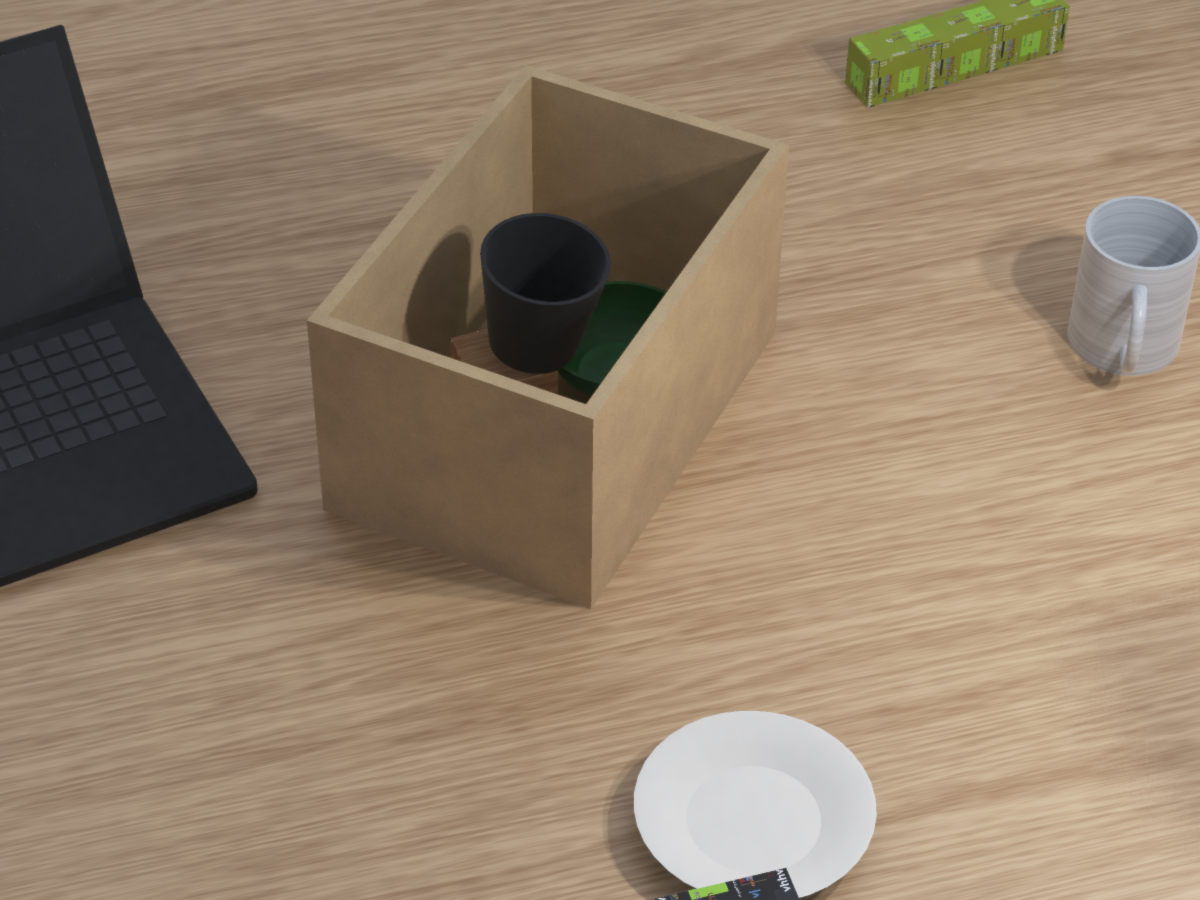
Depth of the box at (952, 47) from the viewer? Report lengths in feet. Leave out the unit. 7.1
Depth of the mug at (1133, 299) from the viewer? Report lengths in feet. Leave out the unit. 6.1
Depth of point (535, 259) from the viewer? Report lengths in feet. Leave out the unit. 6.1
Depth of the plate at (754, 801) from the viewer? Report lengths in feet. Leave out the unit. 5.4
